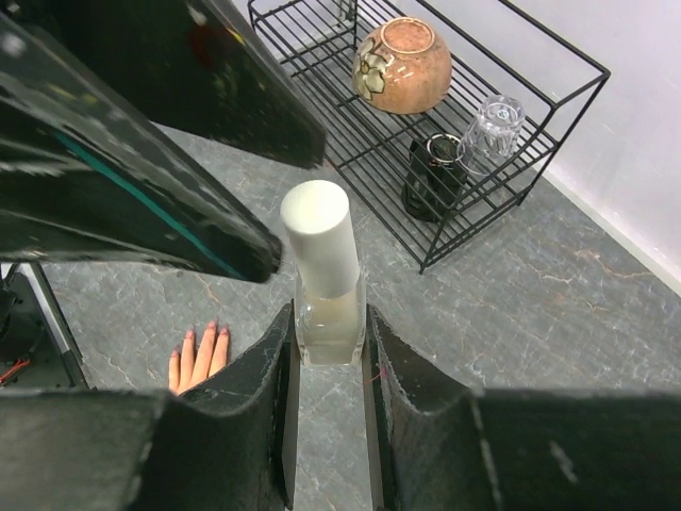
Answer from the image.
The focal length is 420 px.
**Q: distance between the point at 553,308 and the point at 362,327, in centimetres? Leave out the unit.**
53.0

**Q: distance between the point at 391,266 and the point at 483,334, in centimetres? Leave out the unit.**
15.4

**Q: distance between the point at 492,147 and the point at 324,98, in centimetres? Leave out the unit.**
34.2

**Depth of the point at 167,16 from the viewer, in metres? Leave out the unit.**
0.091

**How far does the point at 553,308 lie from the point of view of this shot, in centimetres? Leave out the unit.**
56.5

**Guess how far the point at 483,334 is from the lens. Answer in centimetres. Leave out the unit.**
55.1

